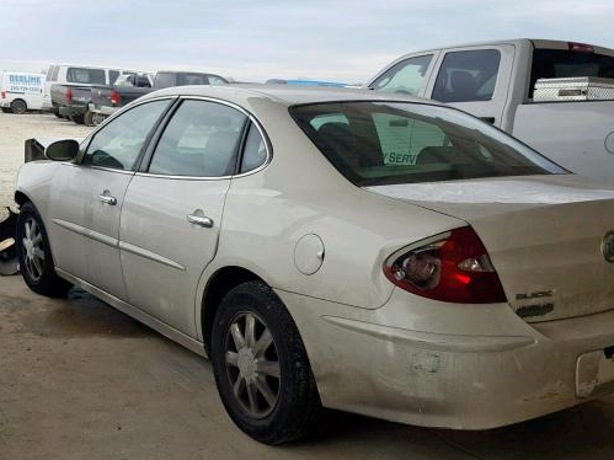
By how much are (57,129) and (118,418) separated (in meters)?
19.8

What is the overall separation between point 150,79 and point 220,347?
79.1 ft

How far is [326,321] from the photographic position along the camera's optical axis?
2741 millimetres

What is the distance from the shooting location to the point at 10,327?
15.3 feet

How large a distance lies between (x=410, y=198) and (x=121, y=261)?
1.87 m

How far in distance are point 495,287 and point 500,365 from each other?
10.2 inches

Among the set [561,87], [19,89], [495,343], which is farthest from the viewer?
[19,89]

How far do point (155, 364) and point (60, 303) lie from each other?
1.41 meters

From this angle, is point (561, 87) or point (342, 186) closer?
point (342, 186)

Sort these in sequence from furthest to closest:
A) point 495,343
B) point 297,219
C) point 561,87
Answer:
1. point 561,87
2. point 297,219
3. point 495,343

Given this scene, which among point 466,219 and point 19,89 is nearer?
point 466,219

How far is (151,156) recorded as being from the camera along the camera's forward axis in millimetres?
3992

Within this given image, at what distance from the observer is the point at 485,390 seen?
98.0 inches

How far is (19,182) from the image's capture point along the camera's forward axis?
17.6 ft

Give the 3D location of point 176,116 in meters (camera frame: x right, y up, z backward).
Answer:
(-0.67, 0.59, -4.01)

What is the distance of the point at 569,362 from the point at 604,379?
0.70 ft

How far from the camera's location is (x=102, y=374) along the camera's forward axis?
3956 mm

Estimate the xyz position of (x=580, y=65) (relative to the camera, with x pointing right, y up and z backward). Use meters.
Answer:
(2.51, 1.51, -7.03)

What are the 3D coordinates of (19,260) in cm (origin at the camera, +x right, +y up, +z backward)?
(-207, -22, -560)

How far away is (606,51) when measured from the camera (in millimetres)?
7305

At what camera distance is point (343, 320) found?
2679 mm

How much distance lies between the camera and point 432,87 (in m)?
7.17

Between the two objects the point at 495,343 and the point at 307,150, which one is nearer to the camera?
the point at 495,343
